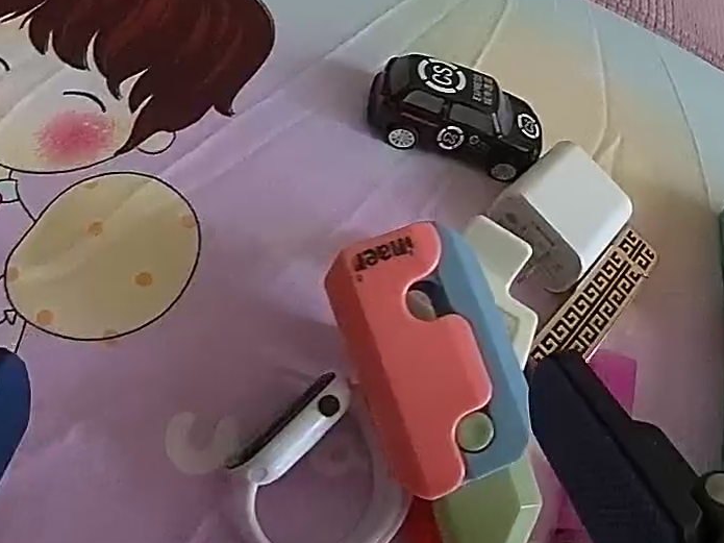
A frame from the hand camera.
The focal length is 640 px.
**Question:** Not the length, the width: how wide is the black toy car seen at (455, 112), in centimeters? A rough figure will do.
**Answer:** 3 cm

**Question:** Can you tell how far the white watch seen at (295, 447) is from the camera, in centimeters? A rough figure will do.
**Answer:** 15 cm

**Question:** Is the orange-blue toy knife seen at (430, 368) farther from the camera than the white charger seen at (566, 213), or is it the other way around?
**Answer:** the white charger

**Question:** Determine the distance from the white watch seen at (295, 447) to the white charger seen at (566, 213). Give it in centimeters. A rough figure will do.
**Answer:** 13 cm

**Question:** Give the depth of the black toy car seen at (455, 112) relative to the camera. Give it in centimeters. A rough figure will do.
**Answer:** 23 cm

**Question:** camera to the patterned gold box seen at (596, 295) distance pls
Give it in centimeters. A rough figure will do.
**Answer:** 21 cm

